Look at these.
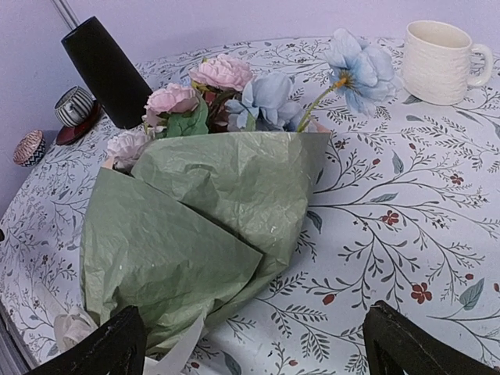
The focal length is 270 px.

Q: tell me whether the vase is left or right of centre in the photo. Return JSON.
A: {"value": "left"}
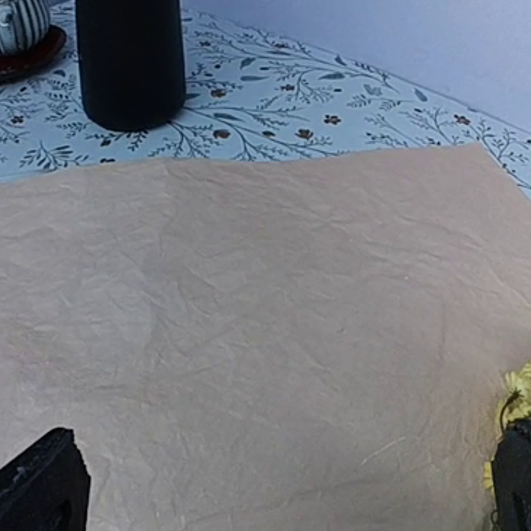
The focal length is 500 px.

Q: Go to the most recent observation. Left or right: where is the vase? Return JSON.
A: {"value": "left"}
